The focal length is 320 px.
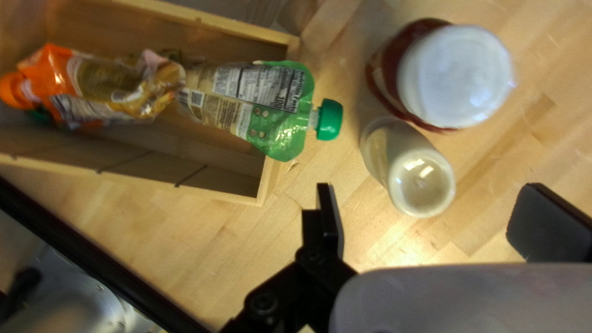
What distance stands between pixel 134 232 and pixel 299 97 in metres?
0.272

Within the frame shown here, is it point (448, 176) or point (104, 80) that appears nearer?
point (448, 176)

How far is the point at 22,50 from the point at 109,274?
0.849 feet

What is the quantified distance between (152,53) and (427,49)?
0.203 metres

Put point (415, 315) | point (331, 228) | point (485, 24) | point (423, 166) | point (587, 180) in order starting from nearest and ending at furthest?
point (415, 315) → point (331, 228) → point (423, 166) → point (485, 24) → point (587, 180)

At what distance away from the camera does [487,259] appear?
1.129ft

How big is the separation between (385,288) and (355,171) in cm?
26.5

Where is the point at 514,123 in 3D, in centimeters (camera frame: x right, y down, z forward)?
(20.8, -4.7, 30.7)

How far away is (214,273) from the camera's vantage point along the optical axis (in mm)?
388

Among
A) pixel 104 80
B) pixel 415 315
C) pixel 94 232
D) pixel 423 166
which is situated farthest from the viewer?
pixel 94 232

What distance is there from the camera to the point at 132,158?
0.307 meters

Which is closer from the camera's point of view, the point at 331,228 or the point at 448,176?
the point at 331,228

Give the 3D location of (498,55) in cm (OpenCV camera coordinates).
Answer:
(10.3, -5.9, 16.3)

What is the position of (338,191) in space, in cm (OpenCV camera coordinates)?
(4.7, 2.0, 34.3)

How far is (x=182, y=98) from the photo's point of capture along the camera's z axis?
28.5cm

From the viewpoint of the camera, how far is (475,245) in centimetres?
34.2

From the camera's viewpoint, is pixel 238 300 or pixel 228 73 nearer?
pixel 228 73

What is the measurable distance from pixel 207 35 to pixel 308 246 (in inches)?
10.53

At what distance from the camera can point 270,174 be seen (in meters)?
0.281

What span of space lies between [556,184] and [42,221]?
557 mm

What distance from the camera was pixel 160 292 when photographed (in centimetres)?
40.5

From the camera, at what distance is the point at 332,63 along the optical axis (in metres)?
0.312

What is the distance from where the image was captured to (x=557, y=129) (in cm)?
30.4
